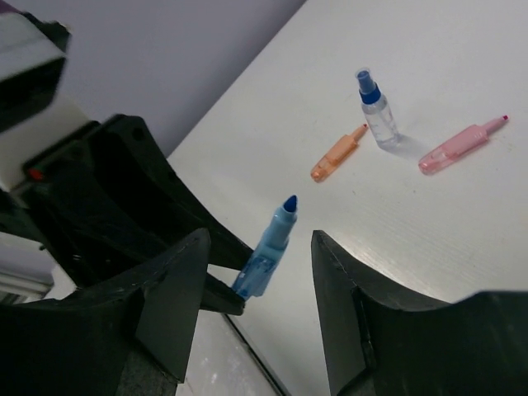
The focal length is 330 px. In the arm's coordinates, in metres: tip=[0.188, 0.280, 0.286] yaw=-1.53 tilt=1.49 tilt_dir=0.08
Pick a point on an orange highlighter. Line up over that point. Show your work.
Orange highlighter: pixel (345, 146)
Spot straight below the gripper: (273, 248)
Offset right in the image ≈ -0.013 m, after correcting for the viewing angle (in raw pixels, the point is right of the landing spot)
Offset up in the image ≈ 0.265 m
Image right, in the arm's axes = (cos(yaw), sin(yaw)) = (cos(-1.53), sin(-1.53)) = (0.041, -0.999)
Image up, in the arm's axes = (-sin(yaw), cos(yaw)) = (0.999, 0.041)
Move = offset right * image right + offset up * image up = -0.013 * (0.041, -0.999) + 0.265 * (0.999, 0.041) = (0.264, 0.024) m
Target = tip + move = (0.188, 0.280) + (0.264, 0.024) = (0.452, 0.304) m
Length of the move = sqrt(0.264^2 + 0.024^2) = 0.265 m
Lined up before moving (within 0.02 m)? 0.265 >= 0.02, so no
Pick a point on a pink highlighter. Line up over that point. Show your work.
Pink highlighter: pixel (473, 136)
Spot straight below the gripper: (273, 248)
Offset right in the image ≈ 0.142 m
Offset up in the image ≈ 0.212 m
Image right, in the arm's axes = (cos(yaw), sin(yaw)) = (cos(-1.53), sin(-1.53)) = (0.041, -0.999)
Image up, in the arm's axes = (-sin(yaw), cos(yaw)) = (0.999, 0.041)
Move = offset right * image right + offset up * image up = 0.142 * (0.041, -0.999) + 0.212 * (0.999, 0.041) = (0.218, -0.133) m
Target = tip + move = (0.188, 0.280) + (0.218, -0.133) = (0.406, 0.147) m
Length of the move = sqrt(0.218^2 + (-0.133)^2) = 0.255 m
Lined up before moving (within 0.02 m)? 0.255 >= 0.02, so no
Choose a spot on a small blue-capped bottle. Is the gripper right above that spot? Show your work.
Small blue-capped bottle: pixel (376, 109)
Spot straight below the gripper: (273, 248)
Offset right in the image ≈ 0.048 m
Offset up in the image ≈ 0.242 m
Image right, in the arm's axes = (cos(yaw), sin(yaw)) = (cos(-1.53), sin(-1.53)) = (0.041, -0.999)
Image up, in the arm's axes = (-sin(yaw), cos(yaw)) = (0.999, 0.041)
Move = offset right * image right + offset up * image up = 0.048 * (0.041, -0.999) + 0.242 * (0.999, 0.041) = (0.244, -0.038) m
Target = tip + move = (0.188, 0.280) + (0.244, -0.038) = (0.432, 0.242) m
Length of the move = sqrt(0.244^2 + (-0.038)^2) = 0.247 m
Lined up (within 0.02 m)? 0.247 >= 0.02, so no
